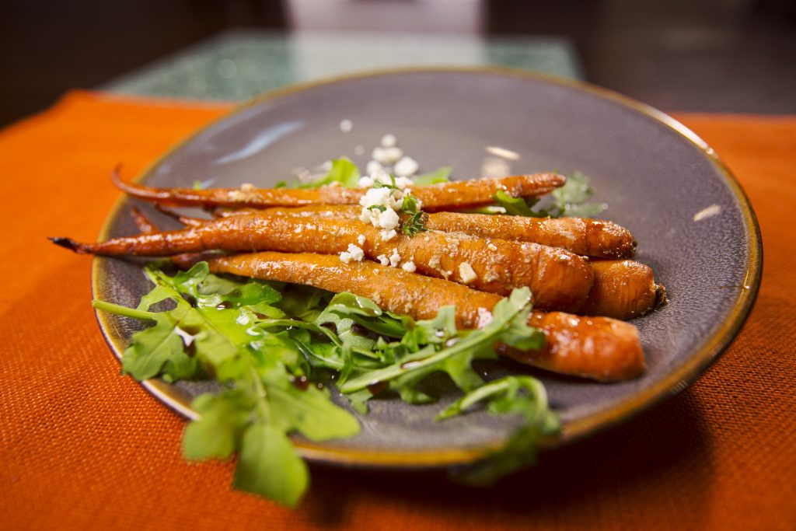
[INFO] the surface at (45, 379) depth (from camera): 203 mm.
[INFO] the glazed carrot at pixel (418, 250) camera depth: 194 mm.
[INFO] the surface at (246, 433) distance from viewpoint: 154 mm.
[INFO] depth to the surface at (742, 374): 188 mm.
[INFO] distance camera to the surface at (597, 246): 199 mm.
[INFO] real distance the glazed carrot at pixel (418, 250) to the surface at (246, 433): 71 mm.
